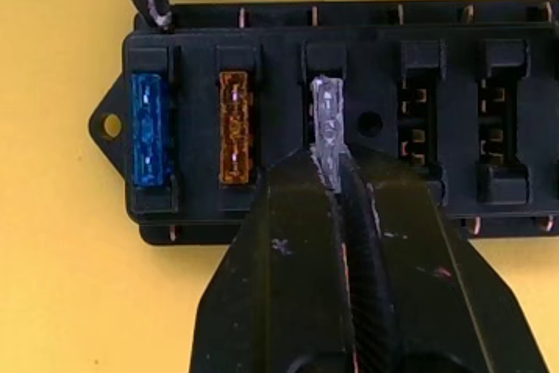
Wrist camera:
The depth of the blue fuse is 11.2 cm.
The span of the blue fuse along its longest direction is 2.0 cm.
